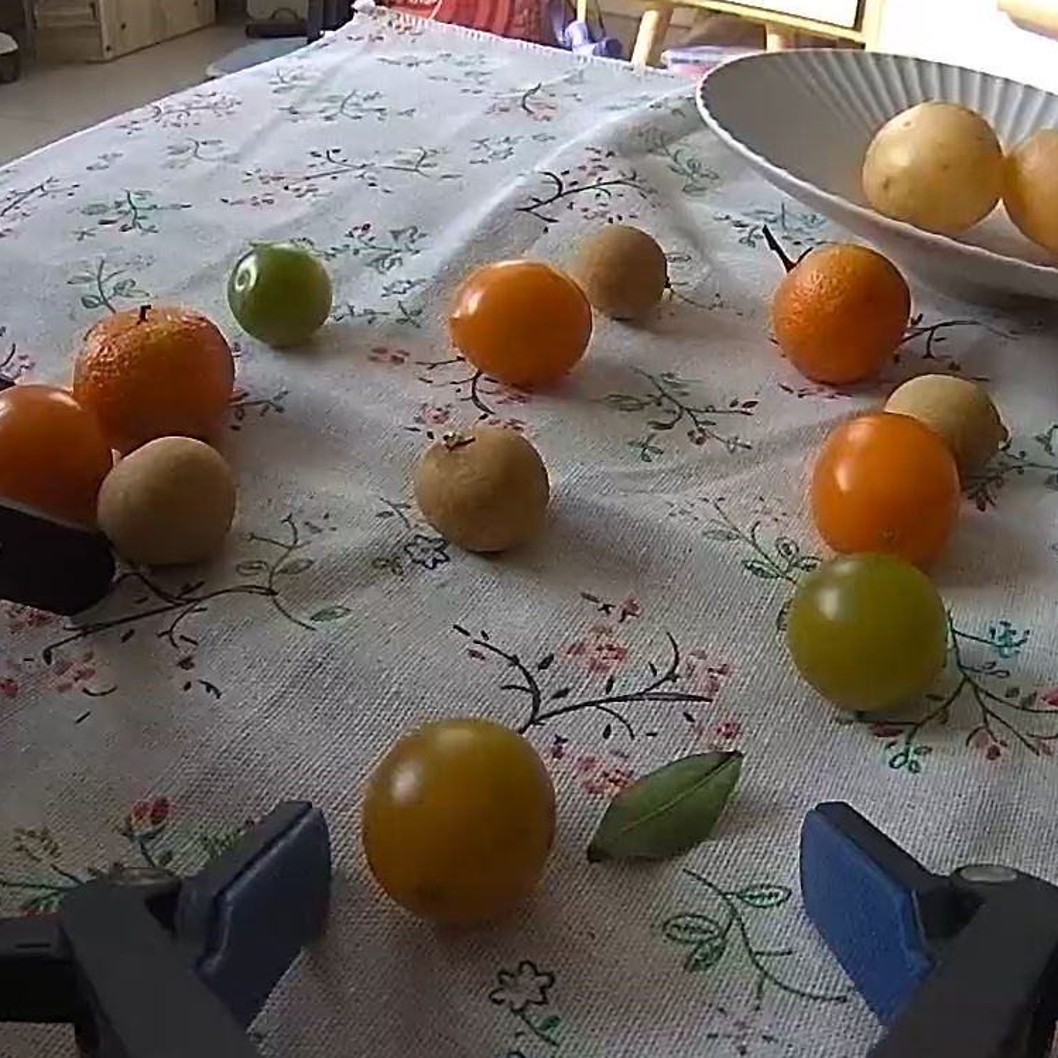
depth of the fallen green leaf: 16.6 cm
the fallen green leaf - width: 1.4 cm
longest side of the fallen green leaf: 2.9 cm
the yellow-orange tomato width: 2.8 cm
proximity winner the yellow-orange tomato vs the ribbed white bowl: the yellow-orange tomato
